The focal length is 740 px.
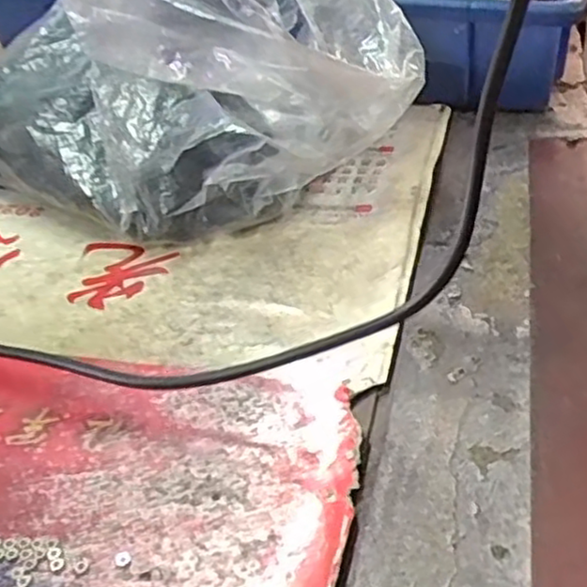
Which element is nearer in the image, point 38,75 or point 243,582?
point 243,582

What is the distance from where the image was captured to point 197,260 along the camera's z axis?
368 millimetres

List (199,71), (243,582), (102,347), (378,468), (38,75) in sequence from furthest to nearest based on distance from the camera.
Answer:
(38,75), (199,71), (102,347), (378,468), (243,582)

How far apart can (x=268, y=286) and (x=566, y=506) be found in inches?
6.53

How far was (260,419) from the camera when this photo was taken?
279 millimetres

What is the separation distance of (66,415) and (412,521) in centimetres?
13.8

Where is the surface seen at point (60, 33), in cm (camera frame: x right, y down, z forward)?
(-13.4, -15.1, 43.2)

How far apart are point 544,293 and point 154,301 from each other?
0.177 metres

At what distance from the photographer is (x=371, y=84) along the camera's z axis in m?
0.354

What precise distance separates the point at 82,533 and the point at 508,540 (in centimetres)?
13.7

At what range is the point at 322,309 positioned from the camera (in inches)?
12.99

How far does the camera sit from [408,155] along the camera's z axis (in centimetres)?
43.2

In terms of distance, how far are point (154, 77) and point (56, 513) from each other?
0.721 ft

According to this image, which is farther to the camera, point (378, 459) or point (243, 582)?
point (378, 459)

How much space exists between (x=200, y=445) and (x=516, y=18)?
0.180 m

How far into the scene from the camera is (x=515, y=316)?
0.316 meters

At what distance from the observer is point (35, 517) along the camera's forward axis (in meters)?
0.259

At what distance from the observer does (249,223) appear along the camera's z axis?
1.237ft

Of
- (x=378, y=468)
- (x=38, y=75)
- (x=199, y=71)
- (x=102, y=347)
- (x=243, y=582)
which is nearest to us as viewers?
(x=243, y=582)

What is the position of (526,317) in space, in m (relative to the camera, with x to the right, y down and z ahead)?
(0.101, 0.011, 0.314)

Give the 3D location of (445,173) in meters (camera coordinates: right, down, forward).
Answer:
(0.087, -0.069, 0.413)

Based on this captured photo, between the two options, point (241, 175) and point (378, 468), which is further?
point (241, 175)

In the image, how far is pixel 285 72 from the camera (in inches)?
13.40
